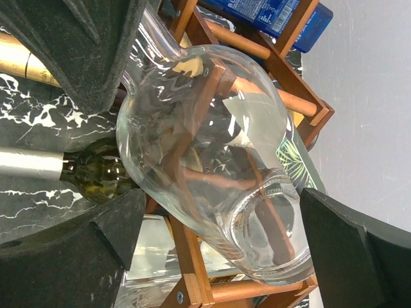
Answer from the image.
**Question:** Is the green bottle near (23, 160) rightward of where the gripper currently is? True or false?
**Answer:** false

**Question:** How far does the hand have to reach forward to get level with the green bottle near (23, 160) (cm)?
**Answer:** 7.5 cm

